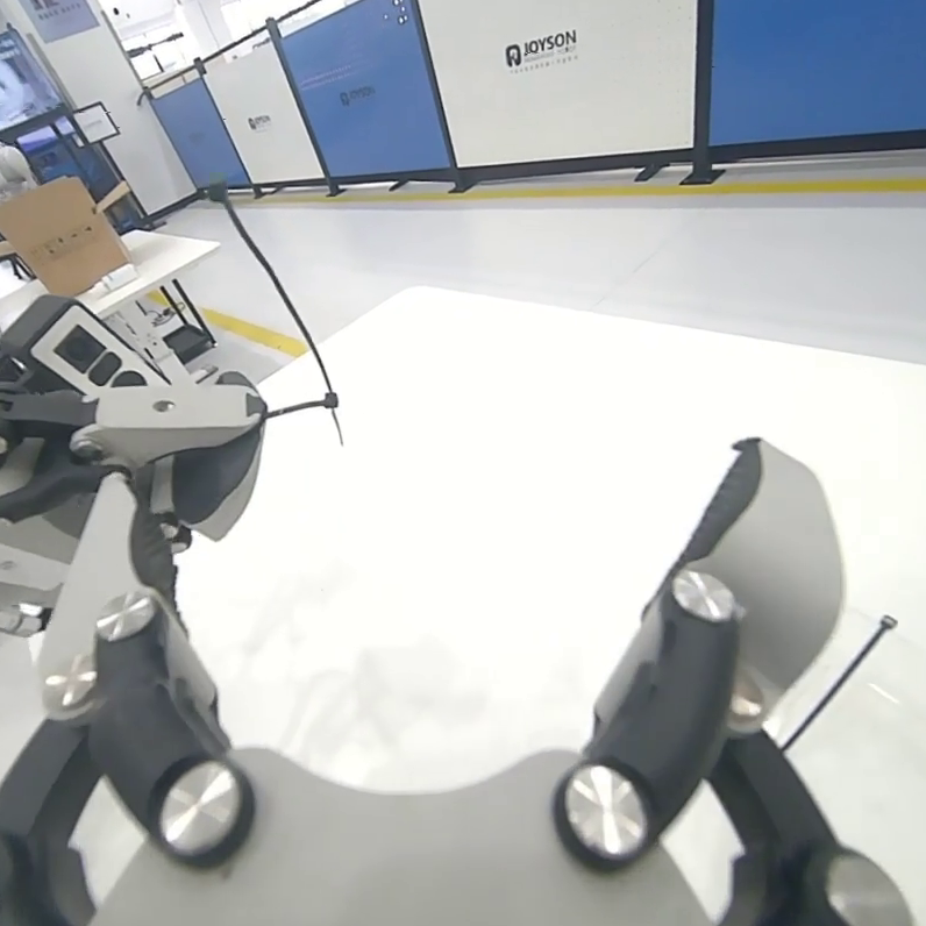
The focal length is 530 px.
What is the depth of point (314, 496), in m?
0.461
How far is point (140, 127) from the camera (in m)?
4.581
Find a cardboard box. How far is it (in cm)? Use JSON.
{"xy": [55, 225], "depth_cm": 137.3}
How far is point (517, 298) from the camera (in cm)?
192.0
